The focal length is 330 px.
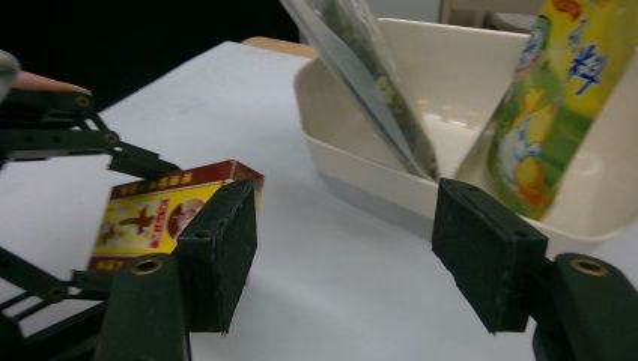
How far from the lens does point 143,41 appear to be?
1265mm

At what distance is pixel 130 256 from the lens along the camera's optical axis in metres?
0.181

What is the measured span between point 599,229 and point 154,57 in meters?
1.512

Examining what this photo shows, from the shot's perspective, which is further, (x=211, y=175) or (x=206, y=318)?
(x=211, y=175)

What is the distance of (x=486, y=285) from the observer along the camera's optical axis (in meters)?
0.075

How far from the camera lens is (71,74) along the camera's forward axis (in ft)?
3.718

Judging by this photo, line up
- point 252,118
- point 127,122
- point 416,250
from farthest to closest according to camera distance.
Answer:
point 127,122, point 252,118, point 416,250

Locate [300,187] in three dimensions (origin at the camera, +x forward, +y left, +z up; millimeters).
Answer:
(298, 16, -6)

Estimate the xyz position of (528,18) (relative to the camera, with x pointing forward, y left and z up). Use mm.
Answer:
(1446, -944, 726)

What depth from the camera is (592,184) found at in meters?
0.251

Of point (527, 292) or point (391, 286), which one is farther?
point (391, 286)

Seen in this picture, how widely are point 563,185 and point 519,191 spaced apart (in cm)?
8.5

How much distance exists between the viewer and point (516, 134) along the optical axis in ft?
0.675

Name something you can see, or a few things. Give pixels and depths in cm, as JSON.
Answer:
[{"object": "cream bin", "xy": [361, 176], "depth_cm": 25.7}, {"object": "flat silvery packet", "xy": [376, 91], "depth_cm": 17.4}, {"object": "yellow-green spout pouch", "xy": [551, 113], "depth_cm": 17.3}]

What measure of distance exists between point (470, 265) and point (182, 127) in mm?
387

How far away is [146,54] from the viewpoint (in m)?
1.303

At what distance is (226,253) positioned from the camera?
71 millimetres

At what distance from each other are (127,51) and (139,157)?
4.314 feet
